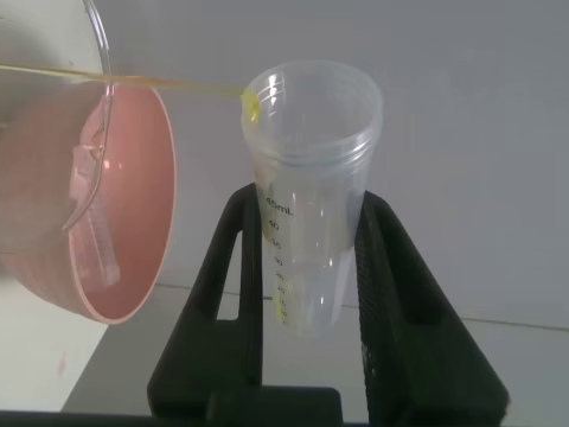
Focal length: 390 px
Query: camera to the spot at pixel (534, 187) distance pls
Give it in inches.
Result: 13.5 in.
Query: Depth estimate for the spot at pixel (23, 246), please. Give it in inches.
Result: 6.9 in, roughly.
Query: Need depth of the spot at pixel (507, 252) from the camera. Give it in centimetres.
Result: 38.5 cm from the camera.
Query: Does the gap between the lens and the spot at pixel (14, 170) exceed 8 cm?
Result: Yes
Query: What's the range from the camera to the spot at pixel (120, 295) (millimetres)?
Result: I'd estimate 252 mm.
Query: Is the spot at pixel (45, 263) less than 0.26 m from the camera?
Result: Yes
